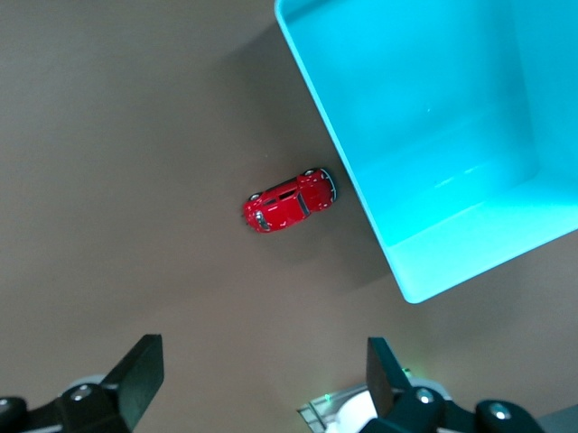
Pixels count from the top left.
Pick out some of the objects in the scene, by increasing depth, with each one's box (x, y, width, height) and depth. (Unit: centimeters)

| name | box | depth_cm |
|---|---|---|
| red toy car | [244, 169, 93, 64] | 36.3 |
| blue plastic bin | [275, 0, 303, 303] | 37.6 |

